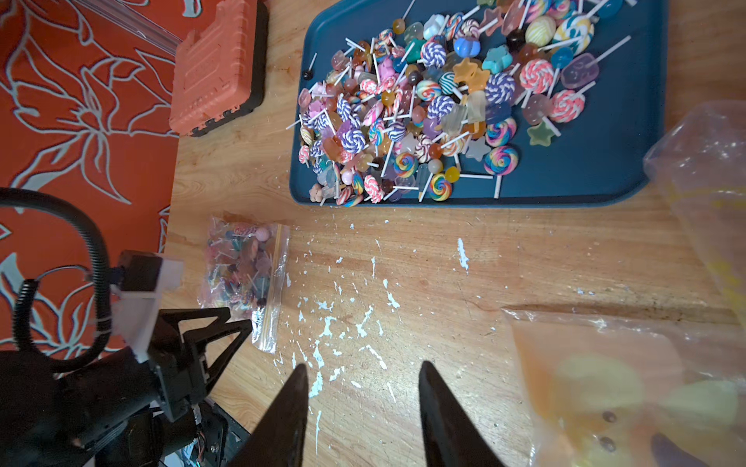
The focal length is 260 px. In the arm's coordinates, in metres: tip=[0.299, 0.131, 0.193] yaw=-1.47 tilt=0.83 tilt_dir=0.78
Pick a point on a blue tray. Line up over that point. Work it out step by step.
Blue tray: pixel (581, 172)
Spot straight below the gripper: (476, 312)
Gap right in the image ≈ 0.085 m
Gap up in the image ≈ 0.108 m
Image right, in the arm's axes = (cos(yaw), sin(yaw)) = (cos(-1.47), sin(-1.47)) = (0.101, -0.995)
Image up, in the arm's axes = (-sin(yaw), cos(yaw)) = (0.995, 0.101)
Move = gap right * image right + gap up * image up = 0.085 * (0.101, -0.995) + 0.108 * (0.995, 0.101) = (0.116, -0.074) m
Target = tip + move = (0.299, 0.131) + (0.116, -0.074) = (0.415, 0.057) m
Length of the move = sqrt(0.116^2 + (-0.074)^2) = 0.138 m
Lined up before moving (within 0.02 m)? 0.138 >= 0.02, so no
